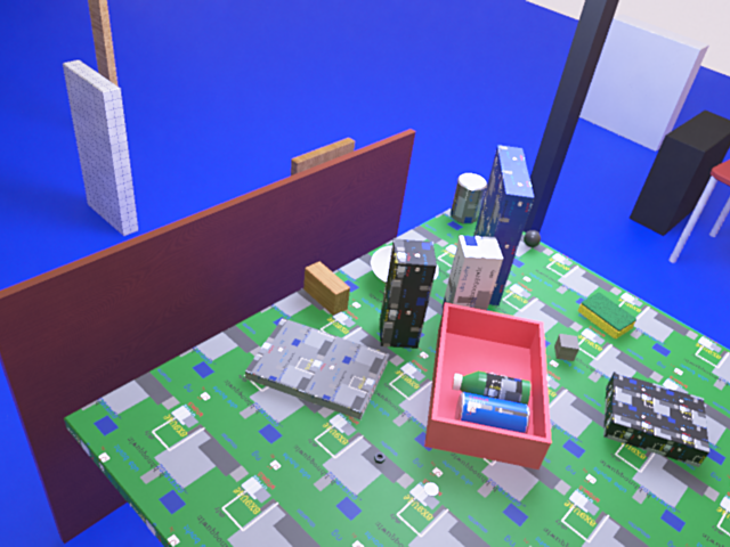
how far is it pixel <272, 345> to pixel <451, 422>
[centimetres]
37.3

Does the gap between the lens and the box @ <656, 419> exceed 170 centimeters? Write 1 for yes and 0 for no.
0

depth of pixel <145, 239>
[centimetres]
132.4

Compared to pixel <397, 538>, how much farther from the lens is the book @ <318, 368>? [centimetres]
21.9

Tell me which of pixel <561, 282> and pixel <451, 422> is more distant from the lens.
pixel <561, 282>

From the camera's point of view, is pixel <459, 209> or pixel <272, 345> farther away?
pixel <459, 209>

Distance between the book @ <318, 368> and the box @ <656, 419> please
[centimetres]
62.0

